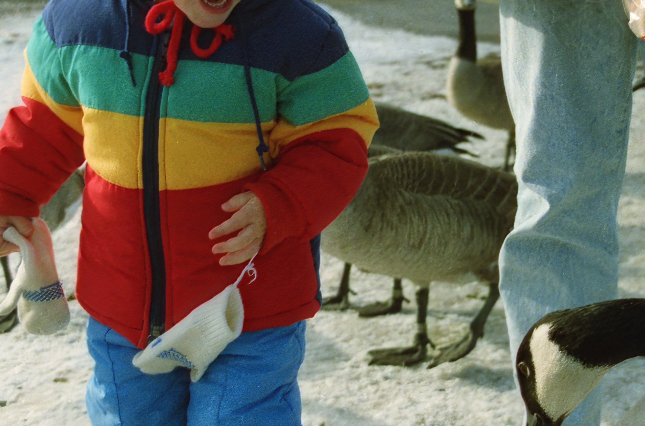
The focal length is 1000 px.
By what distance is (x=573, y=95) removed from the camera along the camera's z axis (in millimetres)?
2228

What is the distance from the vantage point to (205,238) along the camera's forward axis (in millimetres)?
2078

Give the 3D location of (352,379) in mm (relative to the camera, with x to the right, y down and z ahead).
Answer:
(107, 569, 3453)

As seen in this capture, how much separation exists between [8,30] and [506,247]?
27.5 ft

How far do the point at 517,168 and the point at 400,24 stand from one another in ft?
32.6

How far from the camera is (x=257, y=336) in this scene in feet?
6.92

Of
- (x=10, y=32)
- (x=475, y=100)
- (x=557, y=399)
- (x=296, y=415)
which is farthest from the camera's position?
(x=10, y=32)

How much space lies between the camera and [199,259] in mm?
2080

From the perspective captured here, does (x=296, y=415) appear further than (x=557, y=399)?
Yes

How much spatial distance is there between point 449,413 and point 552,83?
4.30ft

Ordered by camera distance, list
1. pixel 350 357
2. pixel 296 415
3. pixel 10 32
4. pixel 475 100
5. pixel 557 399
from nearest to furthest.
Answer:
pixel 557 399, pixel 296 415, pixel 350 357, pixel 475 100, pixel 10 32

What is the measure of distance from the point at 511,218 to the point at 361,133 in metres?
1.77

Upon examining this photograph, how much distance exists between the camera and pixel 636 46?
221 cm

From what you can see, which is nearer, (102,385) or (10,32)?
(102,385)

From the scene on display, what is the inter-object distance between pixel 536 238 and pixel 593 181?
188 millimetres

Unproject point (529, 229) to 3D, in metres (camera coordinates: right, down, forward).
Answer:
(0.48, 0.04, 2.28)

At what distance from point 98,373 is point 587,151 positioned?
1.17 meters

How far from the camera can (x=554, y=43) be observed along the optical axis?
7.21 feet

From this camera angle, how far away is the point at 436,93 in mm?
7716

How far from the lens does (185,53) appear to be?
6.76 feet

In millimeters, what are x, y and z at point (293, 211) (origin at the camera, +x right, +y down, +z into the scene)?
(-53, -3, 1973)

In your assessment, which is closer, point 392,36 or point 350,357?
point 350,357

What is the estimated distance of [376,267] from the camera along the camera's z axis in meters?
3.71
